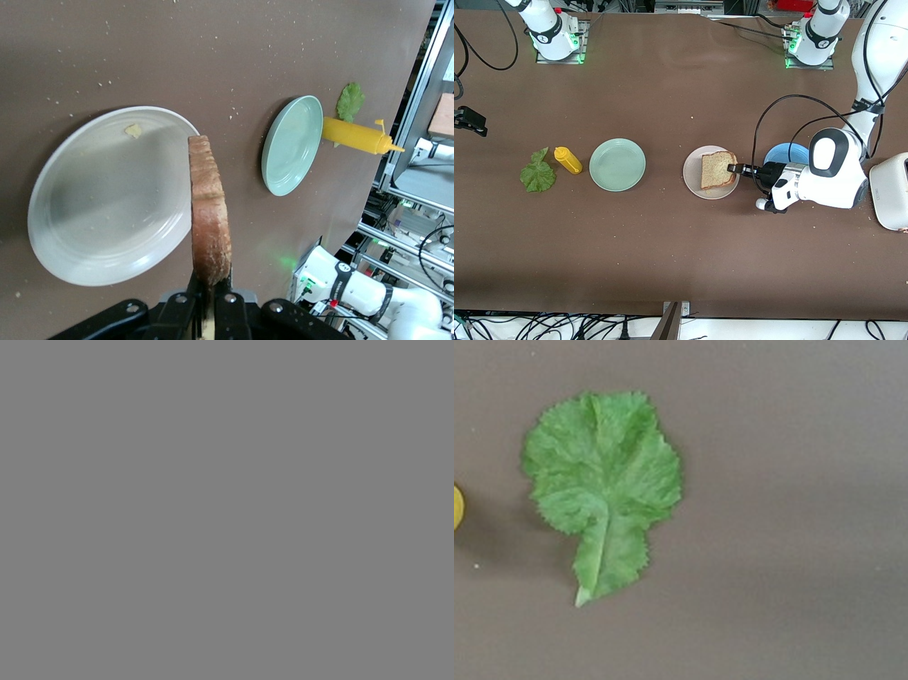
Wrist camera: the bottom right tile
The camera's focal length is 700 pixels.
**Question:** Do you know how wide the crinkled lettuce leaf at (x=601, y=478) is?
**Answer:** Width-wise, the crinkled lettuce leaf at (x=601, y=478) comes in at 111 mm.

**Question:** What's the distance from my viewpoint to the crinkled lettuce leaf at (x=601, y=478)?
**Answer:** Relative to the camera, the crinkled lettuce leaf at (x=601, y=478) sits at a depth of 536 mm.

